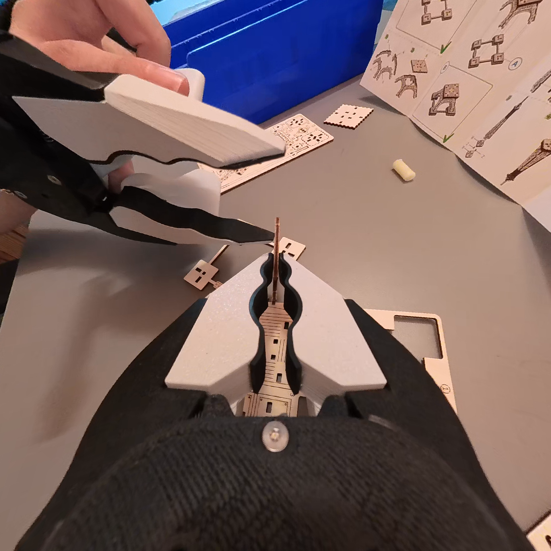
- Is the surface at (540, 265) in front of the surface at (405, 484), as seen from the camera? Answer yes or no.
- no
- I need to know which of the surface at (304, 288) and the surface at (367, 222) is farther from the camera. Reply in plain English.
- the surface at (367, 222)
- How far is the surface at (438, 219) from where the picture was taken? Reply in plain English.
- 198 mm.
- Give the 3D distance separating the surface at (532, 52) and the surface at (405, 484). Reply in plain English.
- roughly 315 mm
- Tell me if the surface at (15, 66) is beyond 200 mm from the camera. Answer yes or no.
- no
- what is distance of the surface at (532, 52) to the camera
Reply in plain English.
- Estimated at 184 mm.
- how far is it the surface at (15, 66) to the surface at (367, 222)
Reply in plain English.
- approx 218 mm
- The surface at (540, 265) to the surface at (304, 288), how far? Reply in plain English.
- 183 mm or so.
